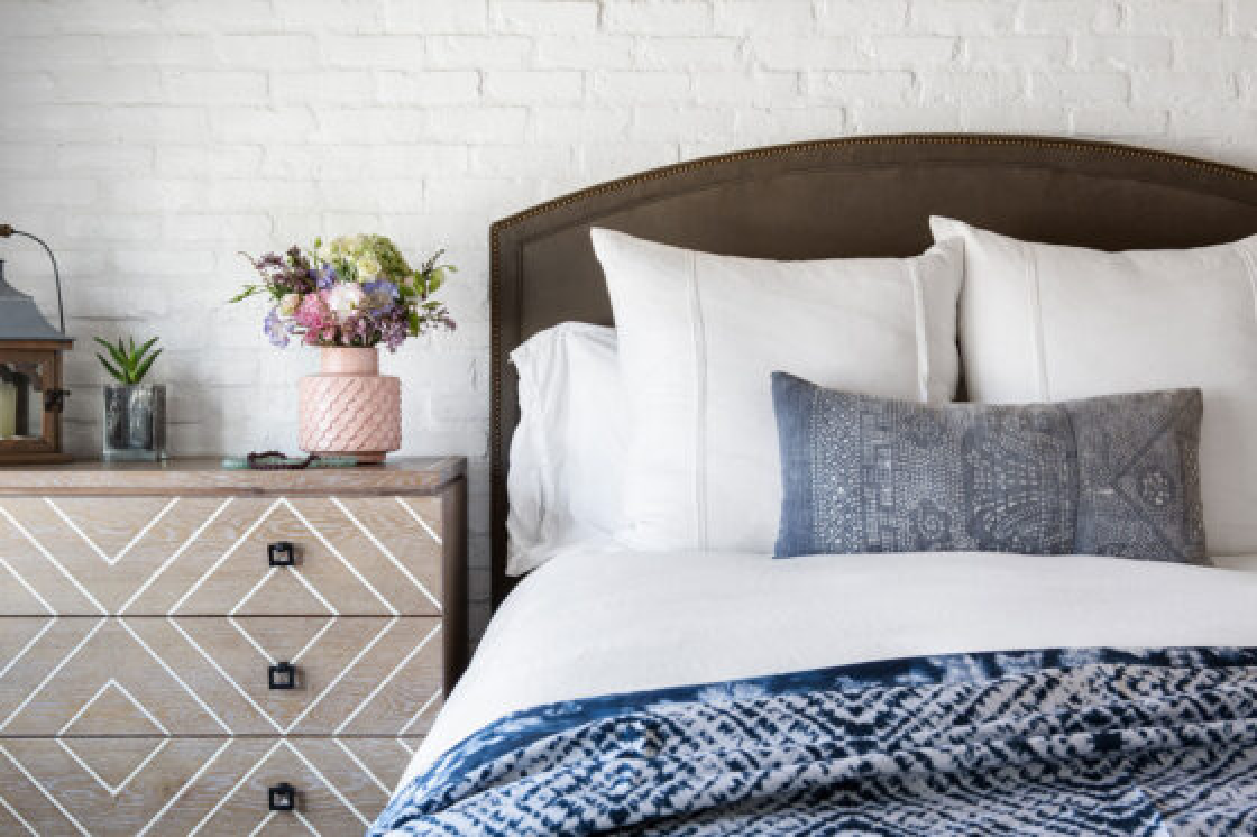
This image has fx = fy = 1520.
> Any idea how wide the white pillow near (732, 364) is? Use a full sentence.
From the image, the width of the white pillow near (732, 364) is estimated at 0.59 m.
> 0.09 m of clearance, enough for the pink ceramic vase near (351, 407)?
nope
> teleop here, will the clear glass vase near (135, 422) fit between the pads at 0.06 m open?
nope
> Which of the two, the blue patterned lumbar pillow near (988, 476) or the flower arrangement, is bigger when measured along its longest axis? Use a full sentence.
Between the flower arrangement and the blue patterned lumbar pillow near (988, 476), the bigger item is the blue patterned lumbar pillow.
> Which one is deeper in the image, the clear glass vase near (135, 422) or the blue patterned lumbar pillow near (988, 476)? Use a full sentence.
Of the blue patterned lumbar pillow near (988, 476) and the clear glass vase near (135, 422), the more remote from the camera is the clear glass vase.
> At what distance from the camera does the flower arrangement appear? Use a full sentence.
The depth at the flower arrangement is 2.37 m.
